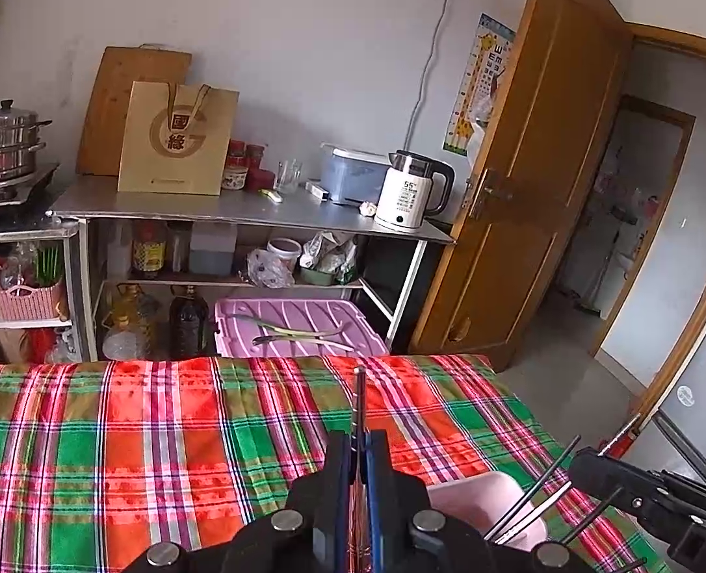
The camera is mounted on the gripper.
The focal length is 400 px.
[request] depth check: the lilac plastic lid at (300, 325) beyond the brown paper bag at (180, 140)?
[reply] Yes
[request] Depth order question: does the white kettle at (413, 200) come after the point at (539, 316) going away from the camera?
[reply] No
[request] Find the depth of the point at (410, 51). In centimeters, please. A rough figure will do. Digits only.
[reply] 140
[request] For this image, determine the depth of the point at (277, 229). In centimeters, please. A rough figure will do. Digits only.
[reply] 155
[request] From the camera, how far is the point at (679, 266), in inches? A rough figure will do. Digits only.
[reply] 82
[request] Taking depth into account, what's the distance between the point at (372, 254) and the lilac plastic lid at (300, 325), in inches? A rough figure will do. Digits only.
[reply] 18
